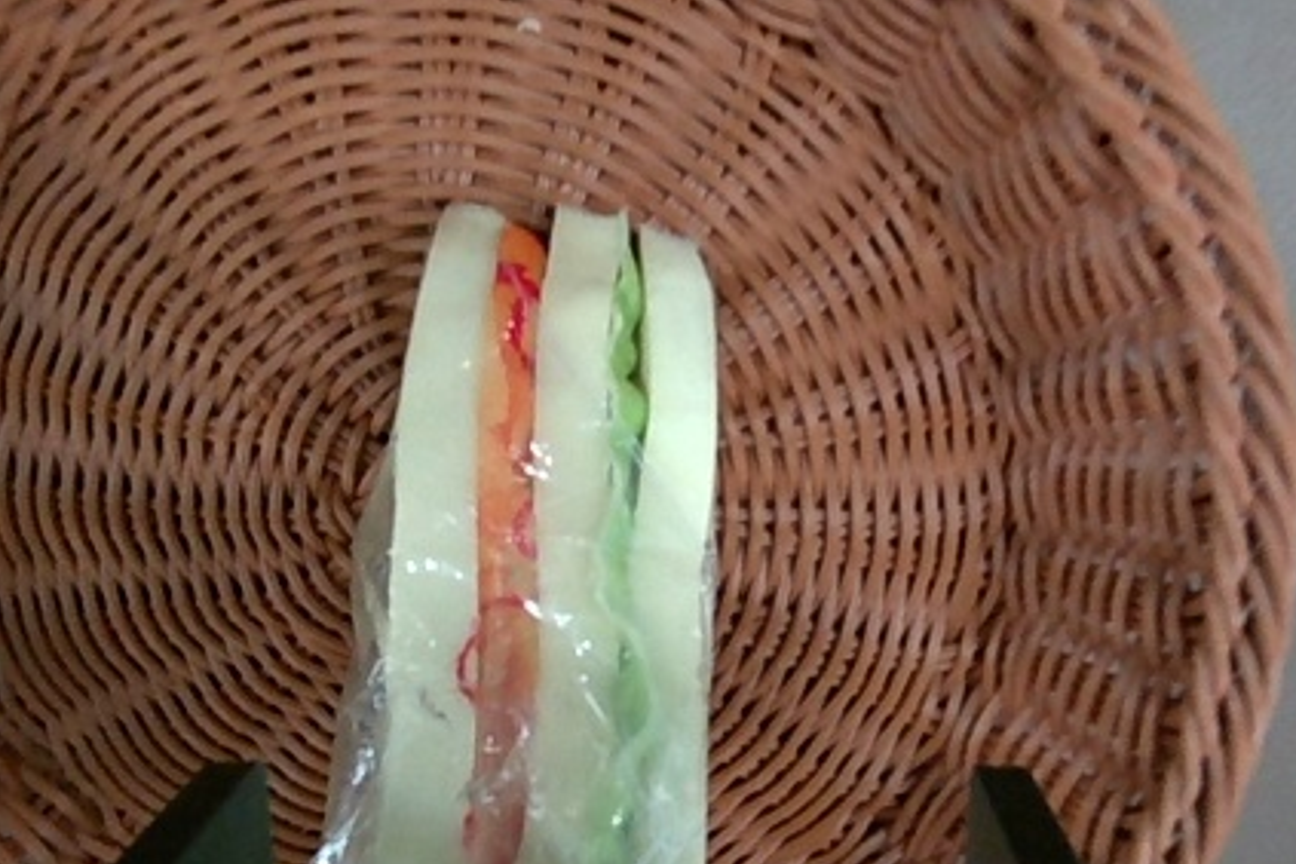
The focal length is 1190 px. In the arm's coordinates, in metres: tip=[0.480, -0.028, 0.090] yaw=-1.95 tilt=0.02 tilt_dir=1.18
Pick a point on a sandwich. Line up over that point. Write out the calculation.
Sandwich: at (531, 693)
Going straight down, the gripper lands at: (630, 770)
Gap right in the picture ≈ -0.014 m
Gap up in the picture ≈ 0.011 m
Picture right, in the arm's axes = (cos(yaw), sin(yaw)) = (cos(-1.95), sin(-1.95)) = (-0.370, -0.929)
Picture up, in the arm's axes = (-sin(yaw), cos(yaw)) = (0.929, -0.370)
Move = gap right × picture right + gap up × picture up = -0.014 × (-0.370, -0.929) + 0.011 × (0.929, -0.370) = (0.015, 0.009) m
Goal = tip + move = (0.480, -0.028) + (0.015, 0.009) = (0.495, -0.019) m
Length of the move = √(0.015² + 0.009²) = 0.017 m
Lined up before the move (within 0.02 m)? 0.017 < 0.02, so yes
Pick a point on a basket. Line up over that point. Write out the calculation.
Basket: at (1015, 265)
Going straight down, the gripper lands at: (630, 770)
Gap right in the picture ≈ 0.067 m
Gap up in the picture ≈ 0.068 m
Picture right, in the arm's axes = (cos(yaw), sin(yaw)) = (cos(-1.95), sin(-1.95)) = (-0.370, -0.929)
Picture up, in the arm's axes = (-sin(yaw), cos(yaw)) = (0.929, -0.370)
Move = gap right × picture right + gap up × picture up = 0.067 × (-0.370, -0.929) + 0.068 × (0.929, -0.370) = (0.038, -0.087) m
Goal = tip + move = (0.480, -0.028) + (0.038, -0.087) = (0.518, -0.115) m
Length of the move = √(0.038² + (-0.087)²) = 0.095 m
Lined up before the move (within 0.02 m)? 0.095 ≥ 0.02, so no
